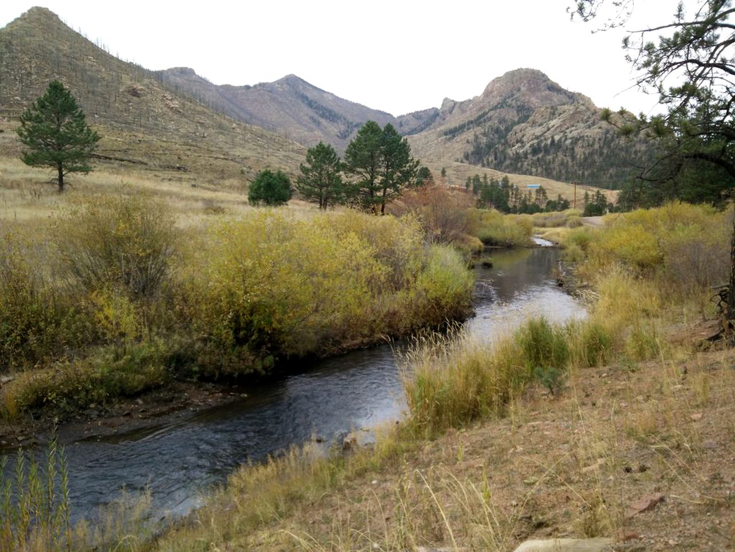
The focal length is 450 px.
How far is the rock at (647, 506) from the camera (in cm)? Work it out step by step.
Edge pixels: (625, 514), (664, 498)
True size: about 28.5 cm
Apparent size = sqrt((664 - 625)^2 + (514 - 498)^2) = 42 px
Depth = focal length * true size / apparent size = 450 * 28.5 / 42 = 305.4 cm
